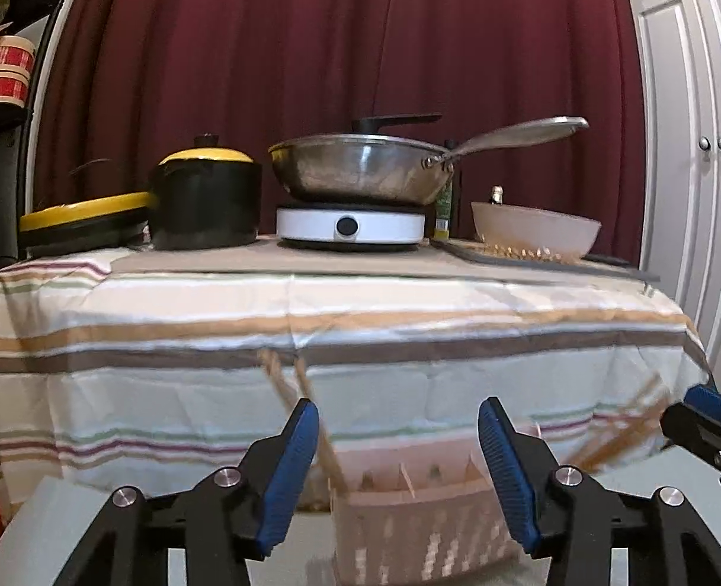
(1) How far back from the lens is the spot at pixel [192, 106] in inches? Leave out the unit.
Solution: 31.2
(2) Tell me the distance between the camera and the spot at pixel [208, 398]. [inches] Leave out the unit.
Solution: 16.1
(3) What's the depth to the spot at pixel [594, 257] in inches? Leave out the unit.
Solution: 24.8
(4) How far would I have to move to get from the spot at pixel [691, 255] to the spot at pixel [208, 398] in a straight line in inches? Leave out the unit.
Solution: 44.4
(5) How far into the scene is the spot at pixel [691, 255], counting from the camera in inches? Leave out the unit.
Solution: 26.6
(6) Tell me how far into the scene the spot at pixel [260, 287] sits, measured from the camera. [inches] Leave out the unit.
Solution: 17.1
